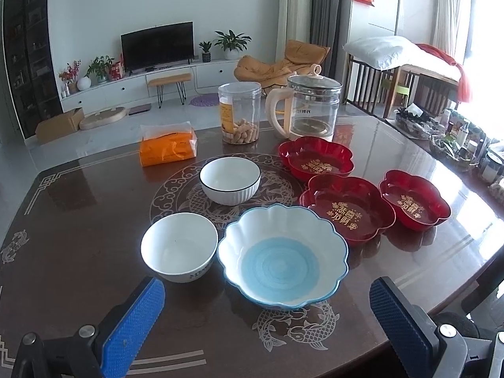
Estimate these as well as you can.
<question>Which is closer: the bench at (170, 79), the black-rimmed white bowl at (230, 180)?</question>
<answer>The black-rimmed white bowl.</answer>
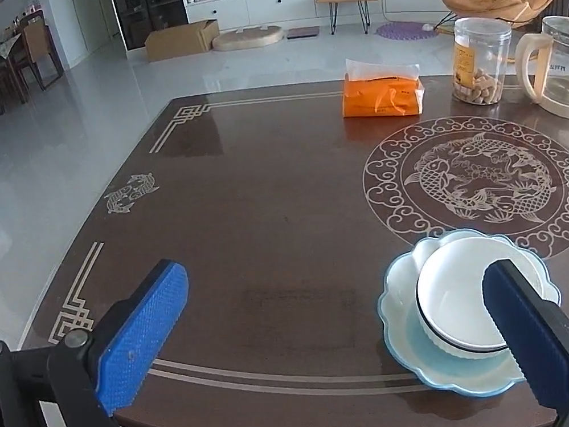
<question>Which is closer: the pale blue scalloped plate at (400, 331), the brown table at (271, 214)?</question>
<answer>The pale blue scalloped plate.</answer>
